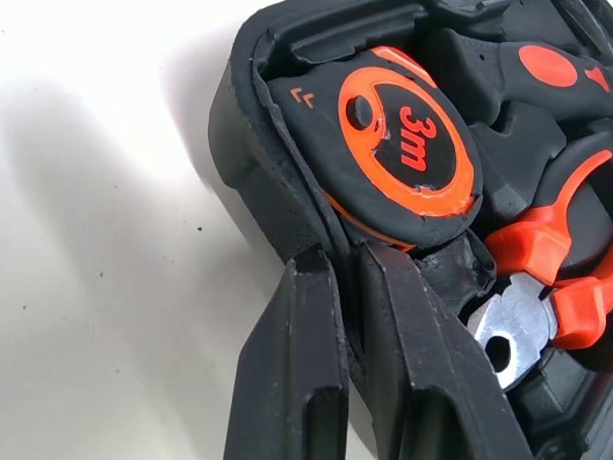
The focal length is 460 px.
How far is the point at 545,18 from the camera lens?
18.9cm

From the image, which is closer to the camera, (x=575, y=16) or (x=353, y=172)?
(x=353, y=172)

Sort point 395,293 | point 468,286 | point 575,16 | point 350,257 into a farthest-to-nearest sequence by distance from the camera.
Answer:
point 575,16 → point 468,286 → point 350,257 → point 395,293

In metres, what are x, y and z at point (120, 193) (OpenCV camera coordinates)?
(-0.045, -0.009, 0.111)

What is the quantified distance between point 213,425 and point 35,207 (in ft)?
0.21

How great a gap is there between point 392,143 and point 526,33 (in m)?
0.10

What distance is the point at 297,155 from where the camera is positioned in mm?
98

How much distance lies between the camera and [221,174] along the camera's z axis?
0.392ft

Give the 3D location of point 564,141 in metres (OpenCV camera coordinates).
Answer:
(0.091, -0.032, 0.161)

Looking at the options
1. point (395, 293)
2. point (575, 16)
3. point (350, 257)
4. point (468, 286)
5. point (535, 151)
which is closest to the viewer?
point (395, 293)

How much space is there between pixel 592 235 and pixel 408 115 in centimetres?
8.5

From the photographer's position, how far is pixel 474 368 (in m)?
0.06

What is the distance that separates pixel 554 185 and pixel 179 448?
0.13 m

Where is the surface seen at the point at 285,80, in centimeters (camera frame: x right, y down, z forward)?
(-0.5, -3.5, 10.7)

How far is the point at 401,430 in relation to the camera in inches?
2.49

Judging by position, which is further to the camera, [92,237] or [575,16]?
[575,16]

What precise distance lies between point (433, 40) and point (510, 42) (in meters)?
0.03

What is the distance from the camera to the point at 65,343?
9.6 centimetres

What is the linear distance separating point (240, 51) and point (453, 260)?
0.237 feet

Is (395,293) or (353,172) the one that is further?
(353,172)

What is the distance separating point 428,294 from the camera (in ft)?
0.25

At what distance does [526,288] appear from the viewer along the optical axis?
0.422ft

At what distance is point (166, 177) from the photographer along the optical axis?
4.58 inches
